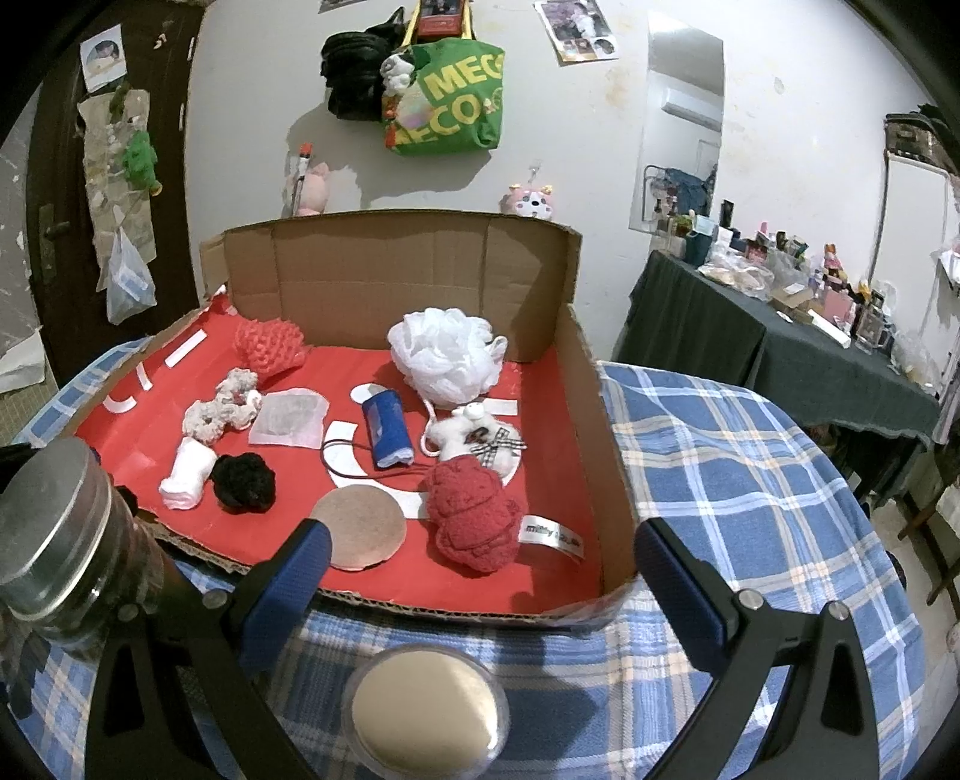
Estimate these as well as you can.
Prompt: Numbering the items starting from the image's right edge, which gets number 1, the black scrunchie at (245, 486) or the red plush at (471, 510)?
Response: the red plush

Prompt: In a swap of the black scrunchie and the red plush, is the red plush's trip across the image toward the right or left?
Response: left

